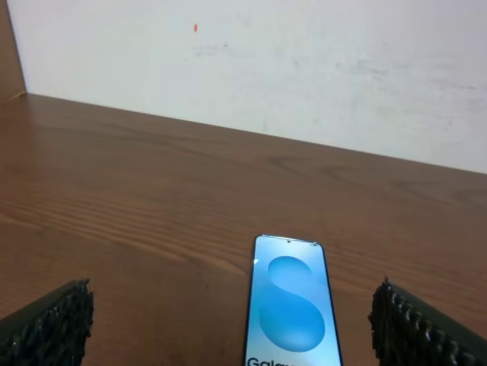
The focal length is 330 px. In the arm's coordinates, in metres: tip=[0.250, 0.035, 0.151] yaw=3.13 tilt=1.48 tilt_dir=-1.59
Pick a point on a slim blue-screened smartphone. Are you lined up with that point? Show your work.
Slim blue-screened smartphone: at (291, 337)
Spot straight below the gripper: below the picture
Error right in the picture ≈ 0.064 m
Error up in the picture ≈ 0.095 m
Picture right, in the arm's axes = (cos(yaw), sin(yaw)) = (cos(3.13), sin(3.13)) = (-1.000, 0.012)
Picture up, in the arm's axes = (-sin(yaw), cos(yaw)) = (-0.012, -1.000)
Move = error right × picture right + error up × picture up = 0.064 × (-1.000, 0.012) + 0.095 × (-0.012, -1.000) = (-0.065, -0.094) m
New position = tip + move = (0.250, 0.035) + (-0.065, -0.094) = (0.185, -0.059) m
Distance to move = √((-0.065)² + (-0.094)²) = 0.114 m
Lined up (within 0.02 m)? 0.114 ≥ 0.02, so no
